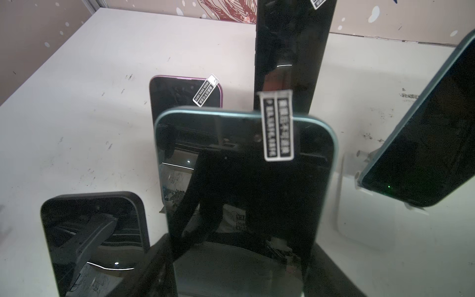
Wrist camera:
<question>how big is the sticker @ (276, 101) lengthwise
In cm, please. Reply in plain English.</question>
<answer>Best guess, 2.4 cm.</answer>
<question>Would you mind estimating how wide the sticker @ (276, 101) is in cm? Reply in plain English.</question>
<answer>Best guess: 1.1 cm.</answer>
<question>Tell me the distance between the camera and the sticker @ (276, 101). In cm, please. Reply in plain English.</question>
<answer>The camera is 5.8 cm from the sticker @ (276, 101).</answer>
